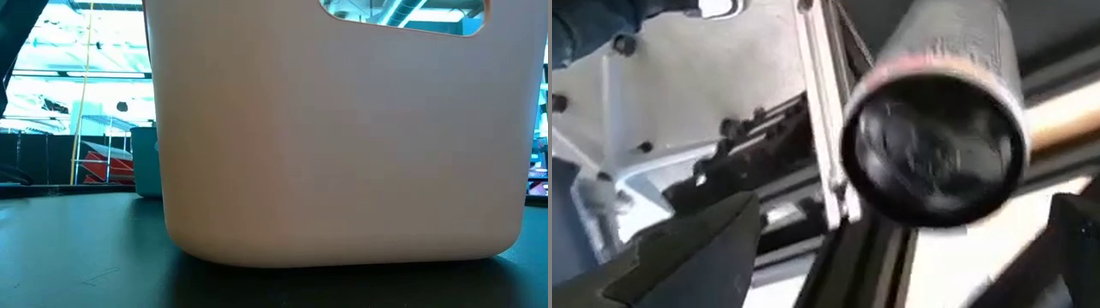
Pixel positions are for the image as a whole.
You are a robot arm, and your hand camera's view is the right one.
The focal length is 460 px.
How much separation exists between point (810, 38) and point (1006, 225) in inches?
7.45

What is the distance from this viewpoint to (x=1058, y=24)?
0.796ft

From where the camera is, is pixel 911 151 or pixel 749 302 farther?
pixel 749 302

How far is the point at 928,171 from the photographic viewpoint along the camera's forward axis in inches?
5.48

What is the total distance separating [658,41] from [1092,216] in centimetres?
146.1

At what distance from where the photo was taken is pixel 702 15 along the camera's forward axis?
130.2 centimetres

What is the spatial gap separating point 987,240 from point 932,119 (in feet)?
0.754

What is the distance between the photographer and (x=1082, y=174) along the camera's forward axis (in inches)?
10.76

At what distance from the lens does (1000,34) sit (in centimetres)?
16.7

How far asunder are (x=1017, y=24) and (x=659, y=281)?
24.3 cm

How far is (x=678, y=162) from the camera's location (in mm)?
1492

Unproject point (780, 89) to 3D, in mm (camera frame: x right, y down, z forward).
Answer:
(-132, -189, 1348)

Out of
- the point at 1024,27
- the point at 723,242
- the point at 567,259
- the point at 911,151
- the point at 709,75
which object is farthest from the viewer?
the point at 709,75

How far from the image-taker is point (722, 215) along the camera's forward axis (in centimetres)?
9.1

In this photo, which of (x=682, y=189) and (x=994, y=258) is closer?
(x=994, y=258)

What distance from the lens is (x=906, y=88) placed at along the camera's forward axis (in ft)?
0.423

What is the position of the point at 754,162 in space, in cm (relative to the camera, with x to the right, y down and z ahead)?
(-5.9, 0.6, 38.8)
